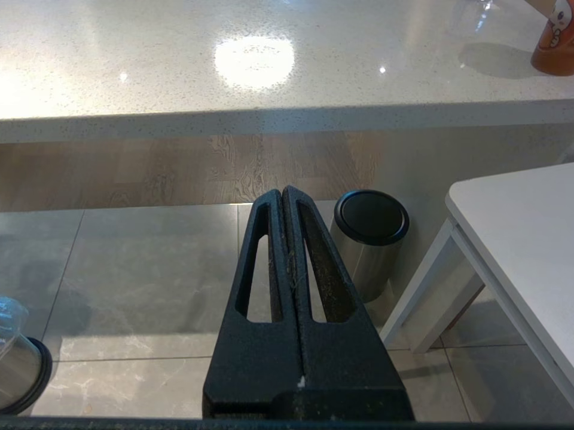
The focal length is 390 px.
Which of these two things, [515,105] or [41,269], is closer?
[515,105]

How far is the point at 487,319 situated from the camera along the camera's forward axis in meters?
1.21

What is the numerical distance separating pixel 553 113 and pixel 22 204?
1.60 metres

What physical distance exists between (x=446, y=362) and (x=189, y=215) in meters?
0.94

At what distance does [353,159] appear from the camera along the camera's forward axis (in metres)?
1.62

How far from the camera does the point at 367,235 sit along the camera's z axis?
102.1cm

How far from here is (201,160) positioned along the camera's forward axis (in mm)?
1565

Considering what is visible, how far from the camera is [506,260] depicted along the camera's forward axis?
0.48 meters

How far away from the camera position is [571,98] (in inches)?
20.07

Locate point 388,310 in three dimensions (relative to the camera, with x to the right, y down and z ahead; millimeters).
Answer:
(307, 294, 1204)

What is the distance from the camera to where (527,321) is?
439 mm

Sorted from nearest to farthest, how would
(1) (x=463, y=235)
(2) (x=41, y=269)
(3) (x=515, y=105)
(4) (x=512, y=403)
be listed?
(3) (x=515, y=105)
(1) (x=463, y=235)
(4) (x=512, y=403)
(2) (x=41, y=269)

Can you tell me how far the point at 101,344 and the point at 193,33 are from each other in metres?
0.90

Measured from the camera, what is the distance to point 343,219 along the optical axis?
41.43 inches

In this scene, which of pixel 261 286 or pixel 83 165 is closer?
pixel 261 286

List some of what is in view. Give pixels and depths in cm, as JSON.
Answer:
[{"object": "white side table", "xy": [555, 251], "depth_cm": 48.3}]

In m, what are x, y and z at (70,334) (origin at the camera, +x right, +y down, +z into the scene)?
(-0.642, 0.357, 1.070)

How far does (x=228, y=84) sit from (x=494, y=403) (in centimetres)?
107.9
